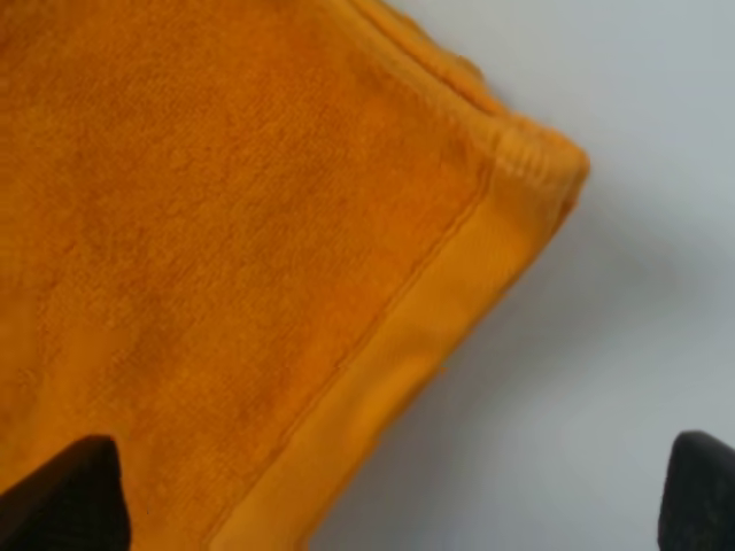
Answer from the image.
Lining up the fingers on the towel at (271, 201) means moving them 1 inch to the left and 1 inch up.
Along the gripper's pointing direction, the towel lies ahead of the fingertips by 3 inches.
